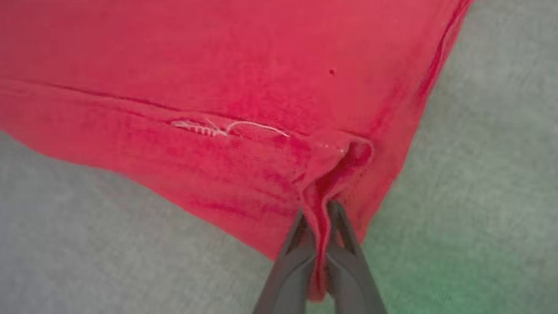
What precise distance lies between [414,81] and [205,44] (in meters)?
0.10

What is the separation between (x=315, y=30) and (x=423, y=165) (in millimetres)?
75

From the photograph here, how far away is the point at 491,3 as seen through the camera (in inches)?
4.90

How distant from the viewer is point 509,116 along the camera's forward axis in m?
0.11

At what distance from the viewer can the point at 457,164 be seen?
111 mm

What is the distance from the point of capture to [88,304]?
0.455 ft

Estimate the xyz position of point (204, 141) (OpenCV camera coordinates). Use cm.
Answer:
(-3.1, -0.6, 12.9)

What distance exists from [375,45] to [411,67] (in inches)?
0.72

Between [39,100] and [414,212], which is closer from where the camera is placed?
[414,212]

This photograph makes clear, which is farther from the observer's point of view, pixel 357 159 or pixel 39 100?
pixel 39 100

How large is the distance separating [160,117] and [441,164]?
0.399ft

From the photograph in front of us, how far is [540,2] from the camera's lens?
121 millimetres

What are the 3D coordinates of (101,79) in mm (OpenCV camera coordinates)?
(-83, -37, 148)

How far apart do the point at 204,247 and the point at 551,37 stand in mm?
180

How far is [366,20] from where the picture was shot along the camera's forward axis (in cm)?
12.5

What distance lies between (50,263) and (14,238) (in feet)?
0.09

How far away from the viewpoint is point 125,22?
15.2 cm

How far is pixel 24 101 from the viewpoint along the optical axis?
0.15 meters

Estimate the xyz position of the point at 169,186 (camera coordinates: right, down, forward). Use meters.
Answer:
(-0.047, 0.013, 0.132)

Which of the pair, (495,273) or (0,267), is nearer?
(495,273)

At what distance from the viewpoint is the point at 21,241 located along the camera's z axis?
15.2 centimetres
